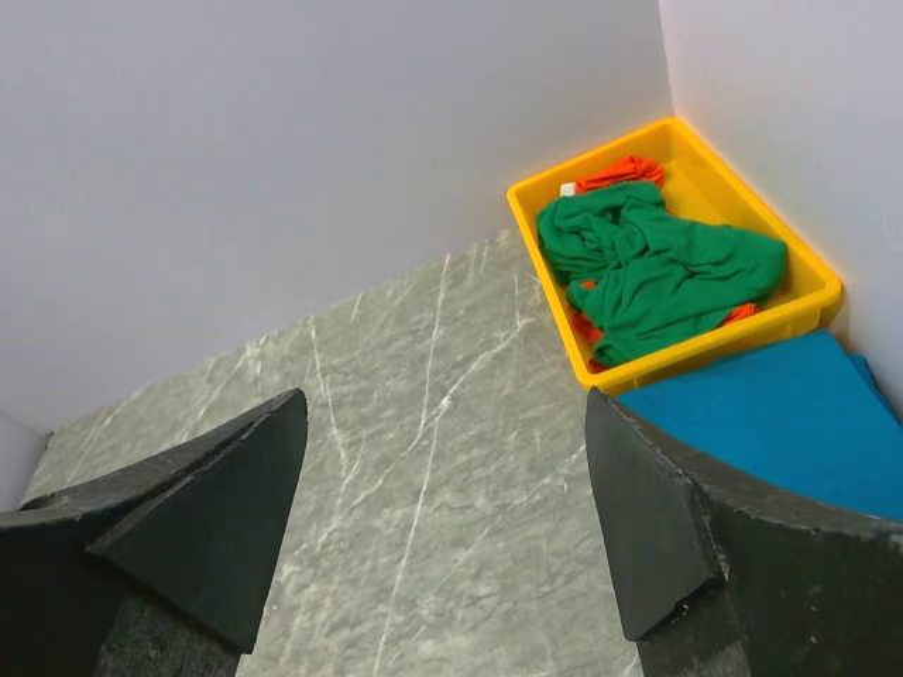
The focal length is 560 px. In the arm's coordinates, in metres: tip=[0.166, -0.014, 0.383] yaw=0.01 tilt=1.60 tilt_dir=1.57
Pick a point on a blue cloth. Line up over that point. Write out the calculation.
Blue cloth: pixel (795, 412)
Going straight down, the gripper lands at: (660, 672)
Gap right in the image ≈ 0.154 m
Gap up in the image ≈ 0.181 m
Image right, in the arm's axes = (cos(yaw), sin(yaw)) = (cos(0.01), sin(0.01)) = (1.000, 0.010)
Image up, in the arm's axes = (-sin(yaw), cos(yaw)) = (-0.010, 1.000)
Move = gap right × image right + gap up × image up = 0.154 × (1.000, 0.010) + 0.181 × (-0.010, 1.000) = (0.152, 0.183) m
New position = tip + move = (0.166, -0.014) + (0.152, 0.183) = (0.318, 0.169) m
Length of the move = √(0.152² + 0.183²) = 0.238 m
Lined up before the move (within 0.02 m)? 0.238 ≥ 0.02, so no
